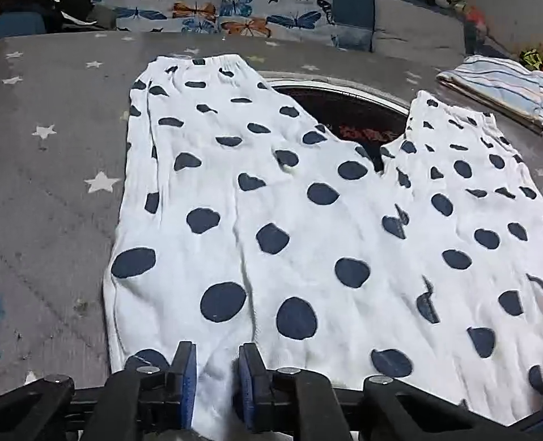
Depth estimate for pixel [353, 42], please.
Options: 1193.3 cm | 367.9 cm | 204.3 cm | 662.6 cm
204.3 cm
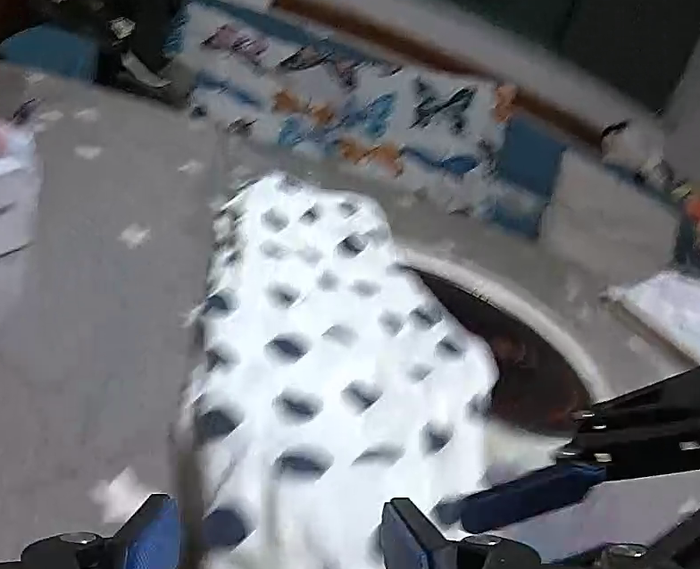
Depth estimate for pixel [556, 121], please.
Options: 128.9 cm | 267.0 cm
267.0 cm
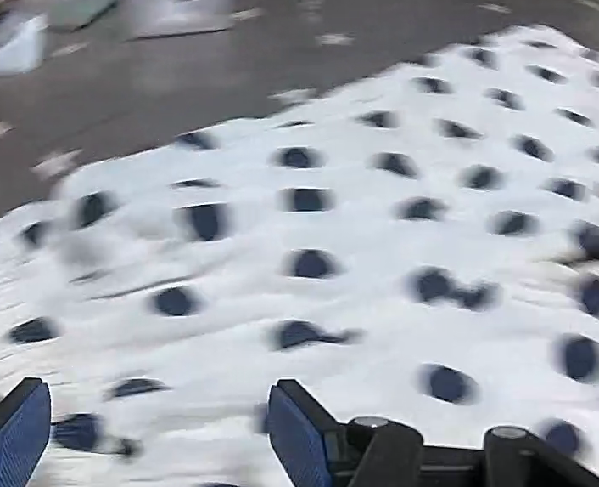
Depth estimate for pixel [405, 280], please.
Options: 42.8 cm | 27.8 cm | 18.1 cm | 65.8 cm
27.8 cm
